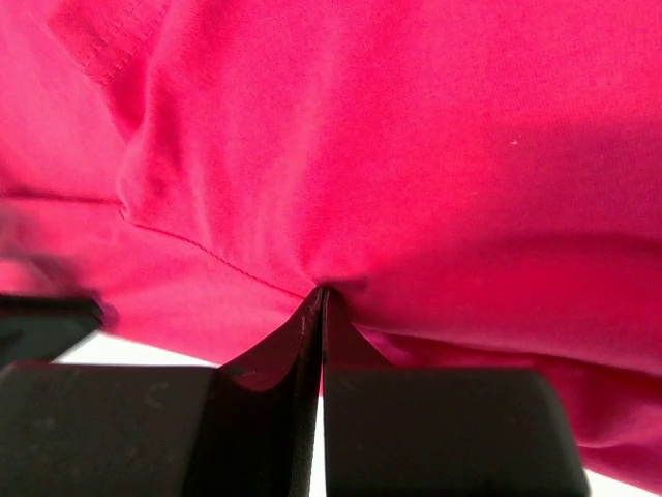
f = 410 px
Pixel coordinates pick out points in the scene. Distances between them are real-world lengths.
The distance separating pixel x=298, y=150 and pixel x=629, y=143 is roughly 3.3 in.
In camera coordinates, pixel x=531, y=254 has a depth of 4.2 in.
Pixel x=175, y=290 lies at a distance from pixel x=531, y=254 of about 6.2 in.
